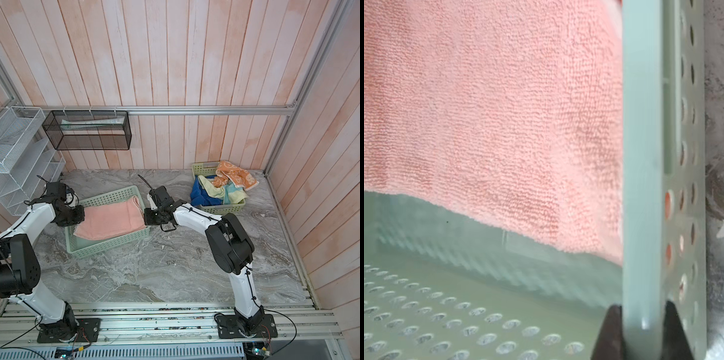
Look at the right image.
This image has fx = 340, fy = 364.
How distant is point (x=401, y=33) from the pink towel at (x=442, y=70)? Round it.
=> 4cm
I'm wondering how far point (x=408, y=99) is from point (x=487, y=243). Round it.
=> 10cm
Now find how far point (x=471, y=189) is from point (x=668, y=326). Round it.
=> 16cm
Along the viewing direction, how far away is point (x=401, y=33)? Round it.
=> 25cm
Estimate depth: the pink towel at (x=442, y=70). Round it.
=> 23cm
